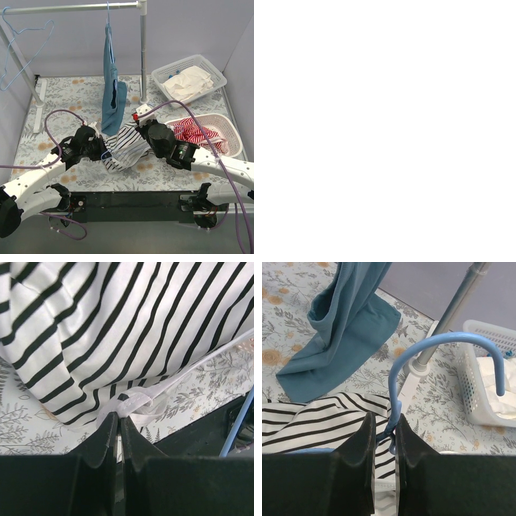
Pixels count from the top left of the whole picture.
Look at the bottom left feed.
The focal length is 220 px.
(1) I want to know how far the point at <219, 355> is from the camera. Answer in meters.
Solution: Approximately 0.358 meters.
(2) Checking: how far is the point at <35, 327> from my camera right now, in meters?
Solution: 0.162 meters from the camera.
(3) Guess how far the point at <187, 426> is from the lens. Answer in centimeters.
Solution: Looks like 36.5 centimeters.
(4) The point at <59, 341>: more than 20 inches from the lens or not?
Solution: nope
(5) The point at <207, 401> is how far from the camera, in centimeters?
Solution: The camera is 37.9 centimeters from the point at <207, 401>.
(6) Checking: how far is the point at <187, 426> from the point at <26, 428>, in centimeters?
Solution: My estimate is 25.6 centimeters.
